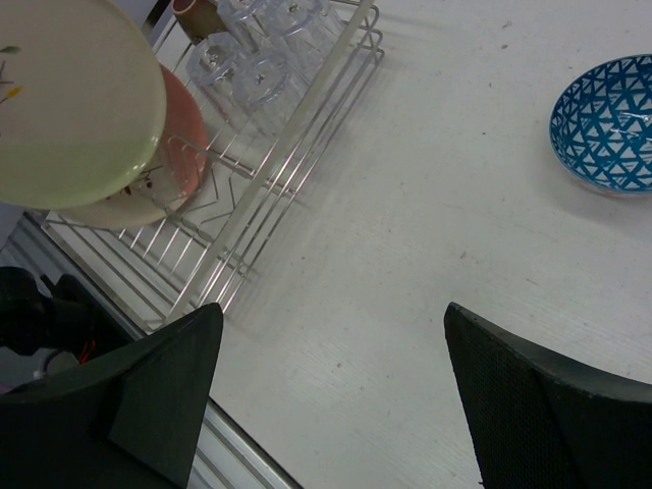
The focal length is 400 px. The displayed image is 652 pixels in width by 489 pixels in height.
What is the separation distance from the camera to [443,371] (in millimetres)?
356

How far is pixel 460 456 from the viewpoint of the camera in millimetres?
332

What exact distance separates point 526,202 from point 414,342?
165mm

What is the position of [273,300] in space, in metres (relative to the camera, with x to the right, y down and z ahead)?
(-0.067, 0.054, 0.445)

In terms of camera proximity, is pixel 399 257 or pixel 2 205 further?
pixel 2 205

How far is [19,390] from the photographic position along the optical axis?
72mm

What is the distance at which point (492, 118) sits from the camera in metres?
0.399

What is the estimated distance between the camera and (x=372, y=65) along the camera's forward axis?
47.6 cm

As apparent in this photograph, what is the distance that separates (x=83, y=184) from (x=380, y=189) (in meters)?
0.306

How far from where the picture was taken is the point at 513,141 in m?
0.385

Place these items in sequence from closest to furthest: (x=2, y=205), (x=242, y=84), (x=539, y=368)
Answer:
(x=539, y=368) → (x=242, y=84) → (x=2, y=205)

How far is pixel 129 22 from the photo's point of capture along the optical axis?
0.396 metres

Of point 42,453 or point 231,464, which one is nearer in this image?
point 42,453

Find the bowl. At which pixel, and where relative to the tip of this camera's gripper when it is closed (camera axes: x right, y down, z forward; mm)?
(606, 122), offset (236, -128, 191)

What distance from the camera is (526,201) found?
0.366 metres

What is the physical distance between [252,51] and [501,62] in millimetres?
260

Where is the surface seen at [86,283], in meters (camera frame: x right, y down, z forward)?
(-0.354, 0.047, 0.566)

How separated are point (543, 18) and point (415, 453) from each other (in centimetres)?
44.3

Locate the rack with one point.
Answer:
[295, 132]

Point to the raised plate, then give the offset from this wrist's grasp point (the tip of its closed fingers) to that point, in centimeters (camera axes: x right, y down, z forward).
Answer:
(71, 102), offset (-25.9, -16.5, 24.4)
